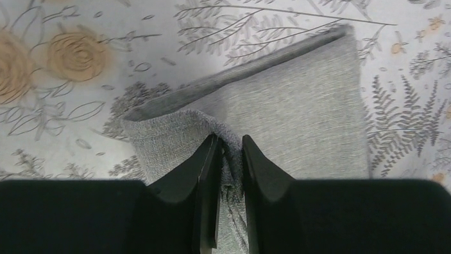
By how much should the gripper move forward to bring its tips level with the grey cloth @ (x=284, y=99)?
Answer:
~1.8in
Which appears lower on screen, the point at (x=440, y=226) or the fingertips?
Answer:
the point at (x=440, y=226)
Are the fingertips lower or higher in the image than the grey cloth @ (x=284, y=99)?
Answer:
lower
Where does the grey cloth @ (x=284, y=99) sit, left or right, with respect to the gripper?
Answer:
right
